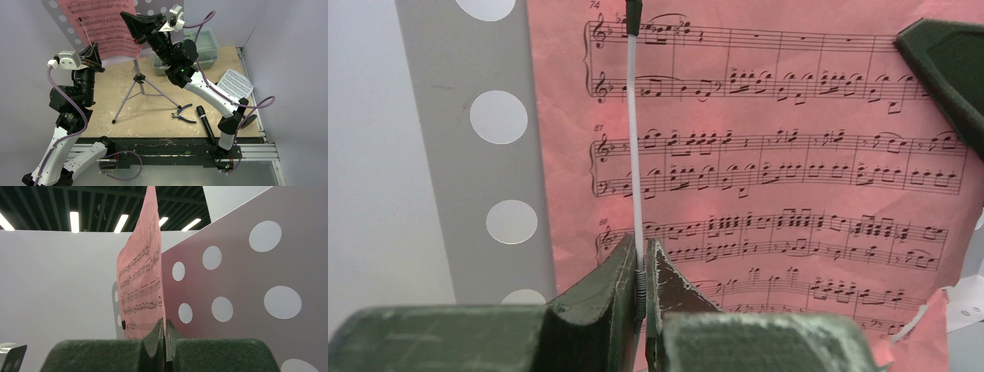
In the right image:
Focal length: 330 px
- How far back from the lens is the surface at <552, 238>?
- About 15.5 cm
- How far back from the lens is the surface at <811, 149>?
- About 16.6 cm
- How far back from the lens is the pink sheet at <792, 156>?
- About 16.6 cm
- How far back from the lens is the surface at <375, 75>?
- About 11.7 cm
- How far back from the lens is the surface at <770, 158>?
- About 16.4 cm
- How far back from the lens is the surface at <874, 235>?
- About 17.9 cm
